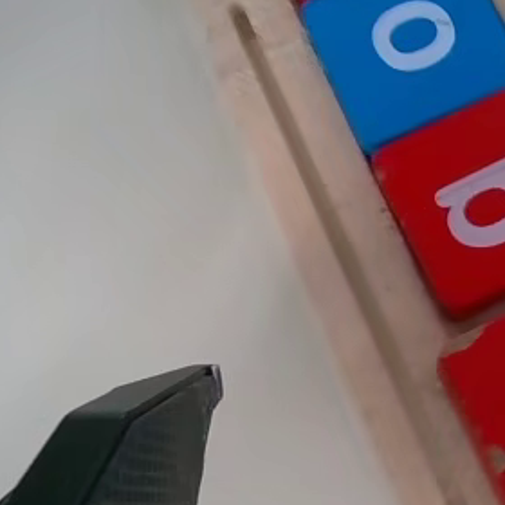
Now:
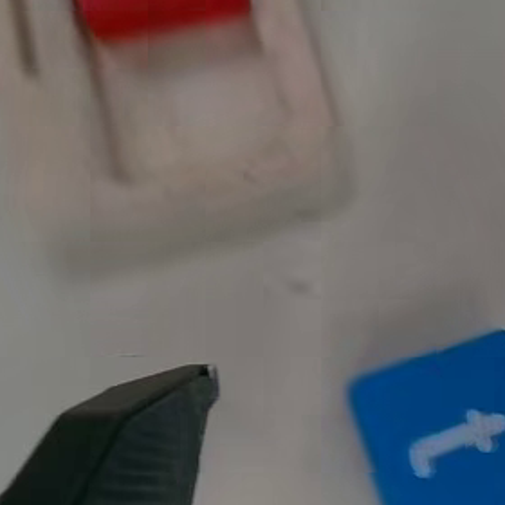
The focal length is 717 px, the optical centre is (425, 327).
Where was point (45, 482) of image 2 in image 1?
on the gripper
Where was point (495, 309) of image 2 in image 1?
out of view
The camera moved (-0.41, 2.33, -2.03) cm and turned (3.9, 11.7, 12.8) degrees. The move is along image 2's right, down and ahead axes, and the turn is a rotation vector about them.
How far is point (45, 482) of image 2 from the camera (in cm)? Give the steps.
In image 1: it moves with the camera, so can't triangulate
Depth ≈ 6.5 cm
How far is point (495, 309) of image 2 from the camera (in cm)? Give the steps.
In image 1: out of view, so can't triangulate
Depth ≈ 15.4 cm
